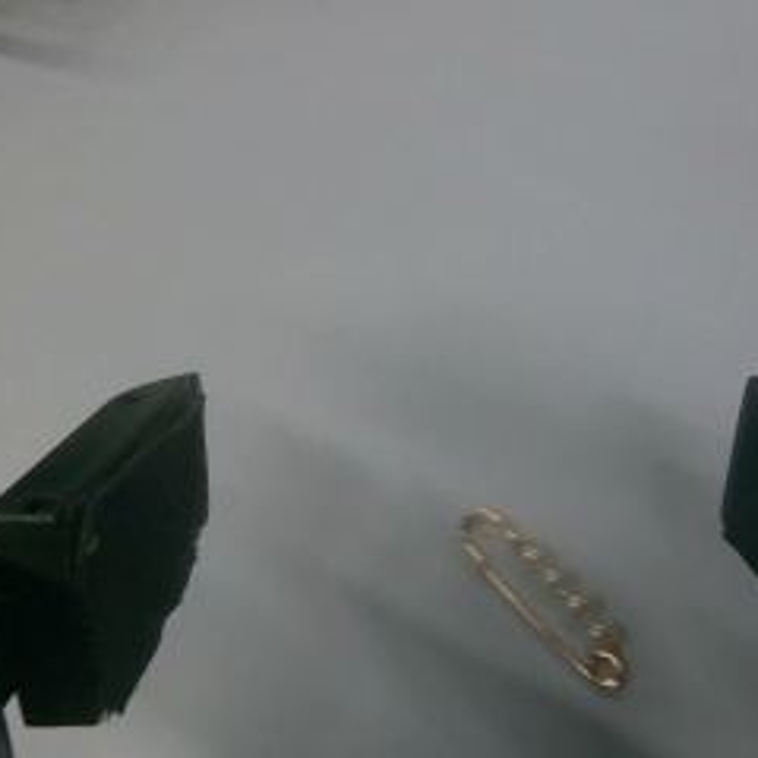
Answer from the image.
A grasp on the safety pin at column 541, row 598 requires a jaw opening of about 12 millimeters.
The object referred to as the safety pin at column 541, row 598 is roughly 39 millimeters long.
